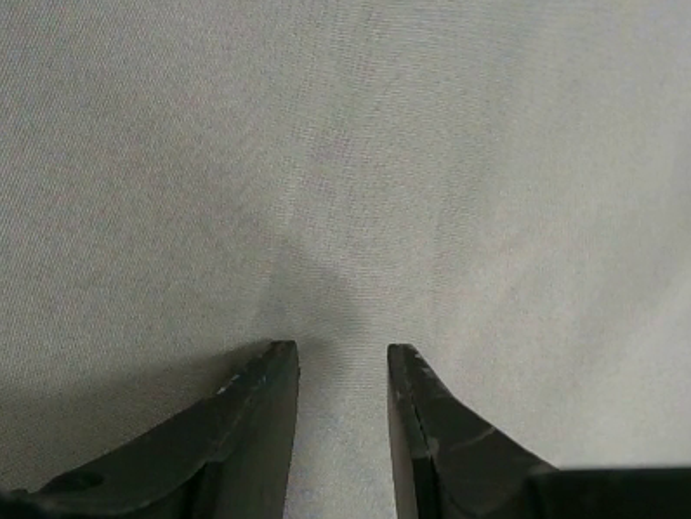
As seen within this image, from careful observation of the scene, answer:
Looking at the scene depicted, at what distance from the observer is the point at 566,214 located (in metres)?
0.210

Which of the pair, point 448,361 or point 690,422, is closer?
point 448,361

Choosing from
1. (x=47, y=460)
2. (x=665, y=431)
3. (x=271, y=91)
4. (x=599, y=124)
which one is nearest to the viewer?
(x=47, y=460)

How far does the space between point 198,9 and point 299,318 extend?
66 mm

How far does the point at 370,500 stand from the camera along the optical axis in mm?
167

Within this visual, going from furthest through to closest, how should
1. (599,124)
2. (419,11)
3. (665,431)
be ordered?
(665,431), (599,124), (419,11)

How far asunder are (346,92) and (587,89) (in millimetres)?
96

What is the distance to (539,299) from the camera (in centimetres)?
20.2

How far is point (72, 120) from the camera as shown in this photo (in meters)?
0.120

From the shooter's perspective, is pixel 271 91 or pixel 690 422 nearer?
pixel 271 91

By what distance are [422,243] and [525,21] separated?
0.072 m

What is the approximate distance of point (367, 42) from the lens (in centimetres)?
15.7

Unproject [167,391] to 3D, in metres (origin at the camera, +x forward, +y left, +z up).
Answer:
(0.133, 0.035, -0.026)

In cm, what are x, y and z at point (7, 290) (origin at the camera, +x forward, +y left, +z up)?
(11.4, 5.6, -0.5)

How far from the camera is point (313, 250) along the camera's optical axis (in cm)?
15.2

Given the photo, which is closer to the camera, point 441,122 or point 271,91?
point 271,91

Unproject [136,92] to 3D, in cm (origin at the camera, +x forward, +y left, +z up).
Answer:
(12.6, 3.8, 3.0)

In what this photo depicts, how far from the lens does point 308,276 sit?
152mm

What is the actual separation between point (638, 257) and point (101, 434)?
7.63 inches

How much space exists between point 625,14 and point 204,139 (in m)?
0.156

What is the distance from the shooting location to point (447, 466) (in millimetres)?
79

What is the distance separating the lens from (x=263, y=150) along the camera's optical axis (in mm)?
143

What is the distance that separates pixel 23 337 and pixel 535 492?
10.0 cm
